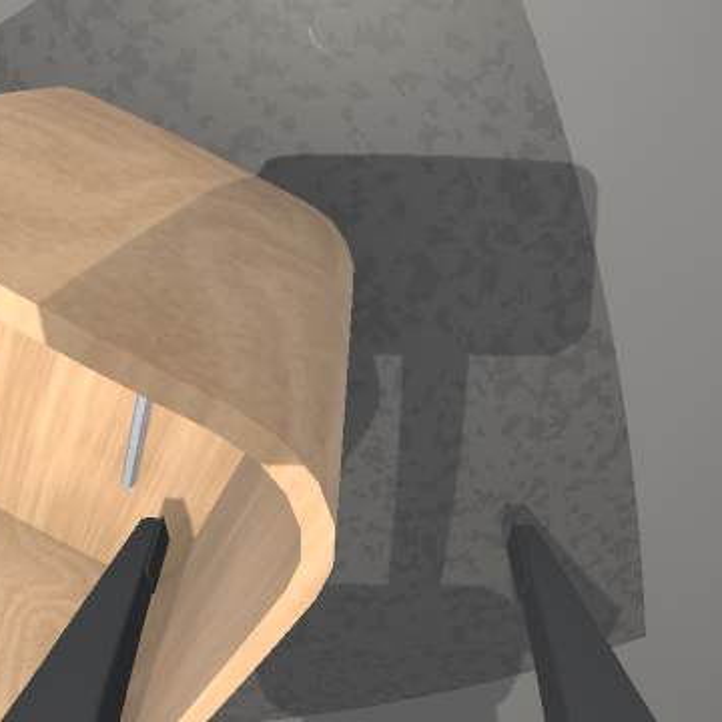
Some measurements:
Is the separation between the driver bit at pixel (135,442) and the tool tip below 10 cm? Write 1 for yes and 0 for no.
1
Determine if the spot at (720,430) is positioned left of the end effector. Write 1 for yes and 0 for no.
0
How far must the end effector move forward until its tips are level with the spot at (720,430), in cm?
approx. 1.6 cm
